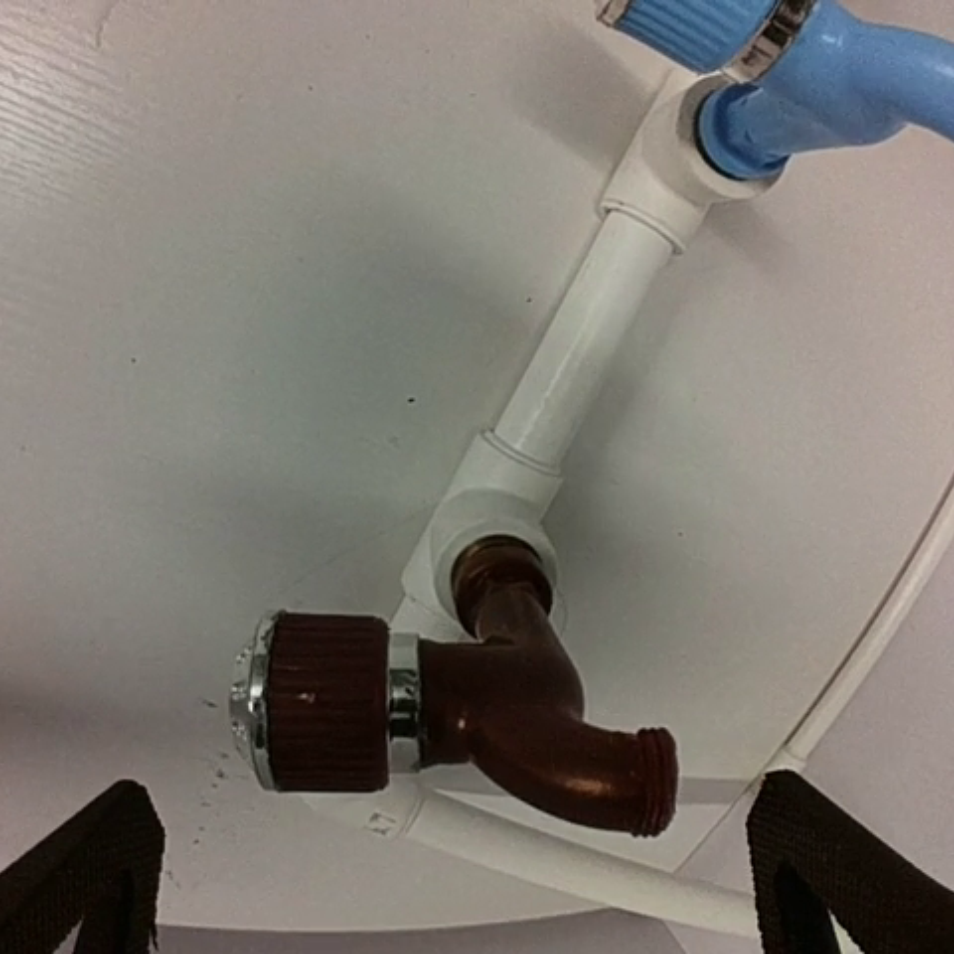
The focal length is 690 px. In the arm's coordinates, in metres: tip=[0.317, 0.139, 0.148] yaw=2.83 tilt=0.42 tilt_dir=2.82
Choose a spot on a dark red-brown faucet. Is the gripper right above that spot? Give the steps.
Dark red-brown faucet: at (338, 700)
Where the gripper would land: (382, 667)
Error right in the picture ≈ -0.010 m
Error up in the picture ≈ -0.003 m
Picture right, in the arm's axes = (cos(yaw), sin(yaw)) = (cos(2.83), sin(2.83)) = (-0.952, 0.307)
Picture up, in the arm's axes = (-sin(yaw), cos(yaw)) = (-0.307, -0.952)
Move = error right × picture right + error up × picture up = -0.010 × (-0.952, 0.307) + (-0.003) × (-0.307, -0.952) = (0.010, 0.000) m
Target = tip + move = (0.317, 0.139) + (0.010, 0.000) = (0.327, 0.139) m
Distance to move = √(0.010² + 0.000²) = 0.010 m
Lined up (within 0.02 m)? 0.010 < 0.02, so yes
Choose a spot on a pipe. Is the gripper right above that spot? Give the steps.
Pipe: at (563, 378)
Where the gripper would land: (382, 667)
Error right in the picture ≈ 0.092 m
Error up in the picture ≈ 0.018 m
Picture right, in the arm's axes = (cos(yaw), sin(yaw)) = (cos(2.83), sin(2.83)) = (-0.952, 0.307)
Picture up, in the arm's axes = (-sin(yaw), cos(yaw)) = (-0.307, -0.952)
Move = error right × picture right + error up × picture up = 0.092 × (-0.952, 0.307) + 0.018 × (-0.307, -0.952) = (-0.093, 0.011) m
Target = tip + move = (0.317, 0.139) + (-0.093, 0.011) = (0.224, 0.150) m
Distance to move = √((-0.093)² + 0.011²) = 0.094 m
Lined up (within 0.02 m)? 0.094 ≥ 0.02, so no
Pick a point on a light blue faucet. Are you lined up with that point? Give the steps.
Light blue faucet: at (829, 78)
Where the gripper would land: (382, 667)
Error right in the picture ≈ 0.089 m
Error up in the picture ≈ 0.109 m
Picture right, in the arm's axes = (cos(yaw), sin(yaw)) = (cos(2.83), sin(2.83)) = (-0.952, 0.307)
Picture up, in the arm's axes = (-sin(yaw), cos(yaw)) = (-0.307, -0.952)
Move = error right × picture right + error up × picture up = 0.089 × (-0.952, 0.307) + 0.109 × (-0.307, -0.952) = (-0.118, -0.076) m
Target = tip + move = (0.317, 0.139) + (-0.118, -0.076) = (0.199, 0.063) m
Distance to move = √((-0.118)² + (-0.076)²) = 0.140 m
Lined up (within 0.02 m)? 0.140 ≥ 0.02, so no
